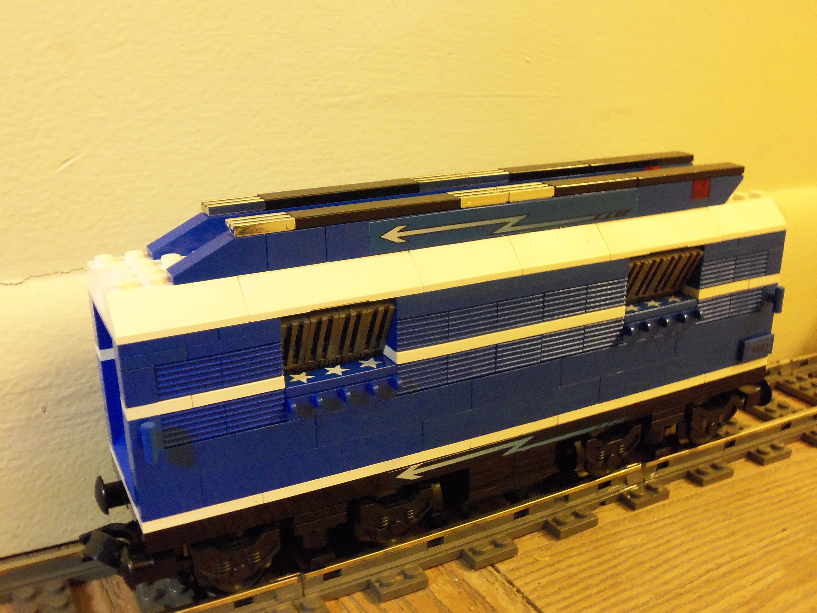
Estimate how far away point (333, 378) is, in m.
0.232
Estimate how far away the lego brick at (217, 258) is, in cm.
21.5
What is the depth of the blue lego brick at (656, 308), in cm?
28.3
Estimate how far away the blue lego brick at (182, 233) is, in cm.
23.6
